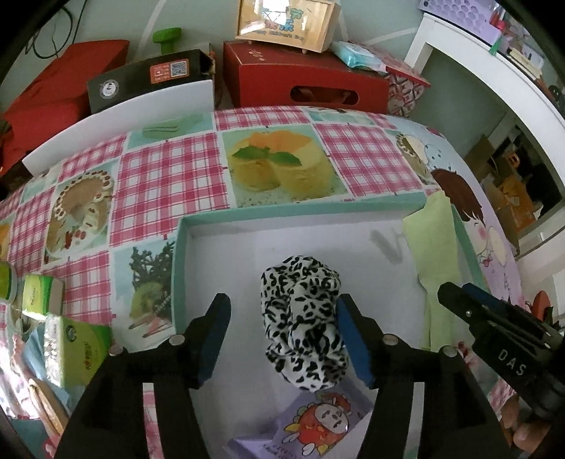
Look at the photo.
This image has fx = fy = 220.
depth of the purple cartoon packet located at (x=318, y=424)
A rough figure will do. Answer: 10 cm
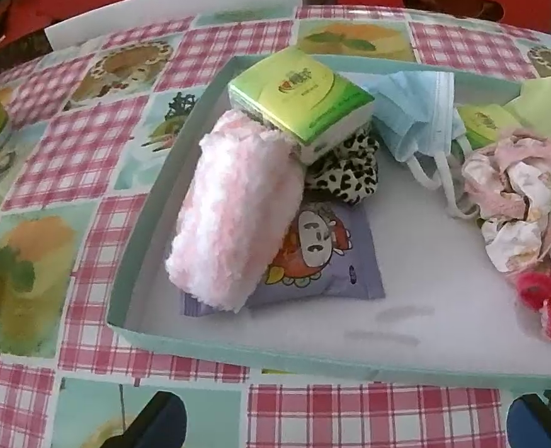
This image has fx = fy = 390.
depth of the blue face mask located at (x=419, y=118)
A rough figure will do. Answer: 20 cm
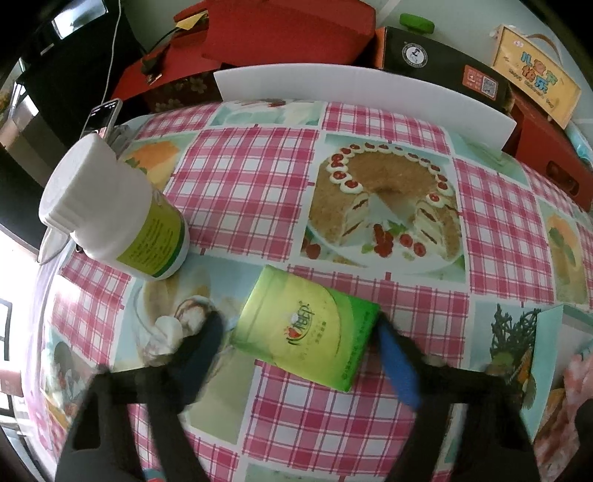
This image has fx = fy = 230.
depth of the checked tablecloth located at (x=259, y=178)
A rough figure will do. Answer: 17 cm
